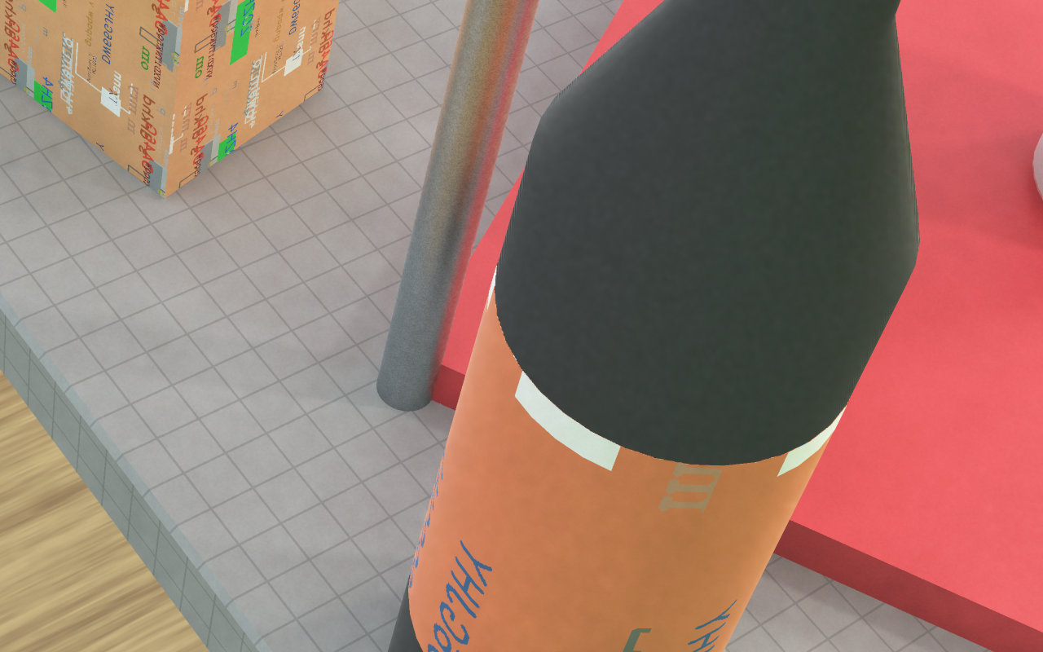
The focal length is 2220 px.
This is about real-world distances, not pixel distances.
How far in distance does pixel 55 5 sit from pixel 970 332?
0.278 metres

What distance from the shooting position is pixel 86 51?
2.043ft

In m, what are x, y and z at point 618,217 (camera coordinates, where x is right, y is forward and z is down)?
(0.017, 0.393, -0.019)

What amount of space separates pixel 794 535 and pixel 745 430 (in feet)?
0.603

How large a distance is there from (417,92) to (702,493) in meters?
0.287

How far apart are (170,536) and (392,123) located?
0.166 metres

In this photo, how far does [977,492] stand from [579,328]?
23.5cm

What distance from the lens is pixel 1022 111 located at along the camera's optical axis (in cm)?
71.4

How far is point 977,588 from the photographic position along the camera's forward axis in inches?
23.11

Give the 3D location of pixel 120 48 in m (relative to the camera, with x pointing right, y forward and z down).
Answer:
(-0.111, 0.612, -0.077)

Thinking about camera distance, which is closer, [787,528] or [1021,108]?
[787,528]

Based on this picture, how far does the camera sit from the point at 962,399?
24.76 inches

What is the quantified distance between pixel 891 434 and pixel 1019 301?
0.240 ft

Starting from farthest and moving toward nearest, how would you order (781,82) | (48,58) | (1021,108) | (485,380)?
(1021,108) > (48,58) > (485,380) > (781,82)

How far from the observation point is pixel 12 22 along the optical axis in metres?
0.639

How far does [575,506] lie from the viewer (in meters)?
0.439

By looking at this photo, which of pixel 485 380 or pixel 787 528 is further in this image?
pixel 787 528

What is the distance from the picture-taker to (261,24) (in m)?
0.623

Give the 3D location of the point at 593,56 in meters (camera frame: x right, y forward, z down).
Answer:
(0.022, 0.691, -0.084)

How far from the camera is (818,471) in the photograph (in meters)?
0.602

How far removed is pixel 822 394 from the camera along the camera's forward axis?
0.417 m

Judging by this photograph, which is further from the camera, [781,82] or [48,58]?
[48,58]

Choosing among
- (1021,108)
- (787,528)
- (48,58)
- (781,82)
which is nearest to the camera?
(781,82)
